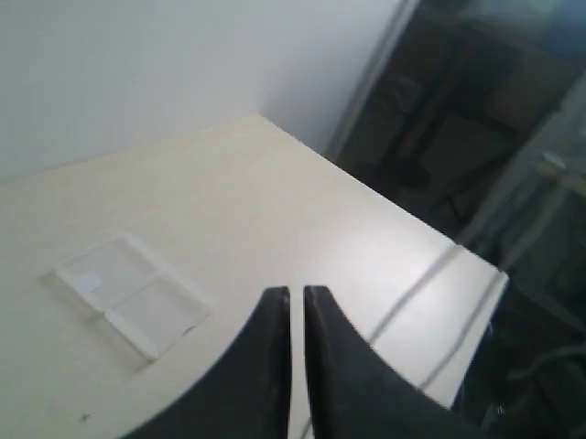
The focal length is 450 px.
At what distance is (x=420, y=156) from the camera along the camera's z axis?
297.8 centimetres

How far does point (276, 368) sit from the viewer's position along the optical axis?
0.259 feet

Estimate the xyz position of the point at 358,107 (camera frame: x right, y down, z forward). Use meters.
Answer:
(0.245, -0.333, 1.643)

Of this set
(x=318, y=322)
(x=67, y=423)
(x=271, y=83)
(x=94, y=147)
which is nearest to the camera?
(x=318, y=322)

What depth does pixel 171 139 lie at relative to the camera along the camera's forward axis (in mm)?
947

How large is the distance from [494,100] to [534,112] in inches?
10.24

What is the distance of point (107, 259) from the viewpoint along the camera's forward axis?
25.25 inches

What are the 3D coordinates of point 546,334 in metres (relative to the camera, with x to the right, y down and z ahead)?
(1.137, 0.605, 2.031)

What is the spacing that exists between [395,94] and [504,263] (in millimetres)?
1602

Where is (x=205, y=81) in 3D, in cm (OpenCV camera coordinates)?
(-17.6, -24.0, 92.6)

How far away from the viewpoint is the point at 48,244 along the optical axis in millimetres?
630

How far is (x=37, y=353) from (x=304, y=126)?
1.064m

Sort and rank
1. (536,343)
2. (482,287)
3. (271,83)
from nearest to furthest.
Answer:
(482,287) < (271,83) < (536,343)

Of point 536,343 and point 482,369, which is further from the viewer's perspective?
point 536,343

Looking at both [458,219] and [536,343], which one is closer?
[536,343]

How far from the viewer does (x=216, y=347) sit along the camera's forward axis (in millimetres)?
584

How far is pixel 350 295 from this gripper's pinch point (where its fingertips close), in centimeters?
63.9

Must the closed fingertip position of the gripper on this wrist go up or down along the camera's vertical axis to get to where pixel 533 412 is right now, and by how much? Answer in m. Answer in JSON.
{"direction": "down", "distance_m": 0.208}

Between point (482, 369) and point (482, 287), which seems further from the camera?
point (482, 369)

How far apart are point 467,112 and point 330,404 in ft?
9.793

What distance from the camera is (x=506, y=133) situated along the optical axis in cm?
256.8

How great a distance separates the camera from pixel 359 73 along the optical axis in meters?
1.518

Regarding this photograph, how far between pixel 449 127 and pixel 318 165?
2.101 m

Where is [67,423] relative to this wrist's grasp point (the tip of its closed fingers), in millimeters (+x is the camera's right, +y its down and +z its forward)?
(-229, 197, 342)

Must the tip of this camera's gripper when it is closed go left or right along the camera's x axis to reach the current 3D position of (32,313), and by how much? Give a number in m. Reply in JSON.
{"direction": "left", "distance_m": 0.310}

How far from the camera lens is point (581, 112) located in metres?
2.026

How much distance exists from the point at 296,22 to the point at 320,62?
0.738 ft
